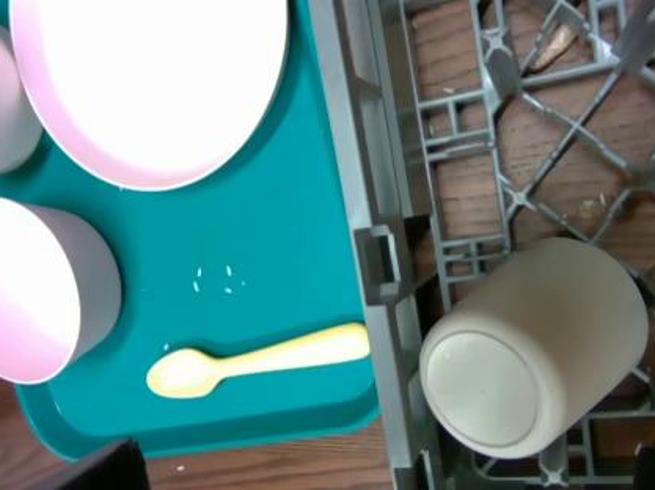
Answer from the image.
The camera is separated from the white-pinkish plate by 12.2in.
The segment joining the white cup at (537,343) and the white-pinkish plate at (150,73) has a length of 11.1in.
Looking at the white cup at (537,343) and the pale yellow spoon, what sits nearer the lens is the white cup.
Width-wise, the white cup at (537,343) comes in at 2.2in.
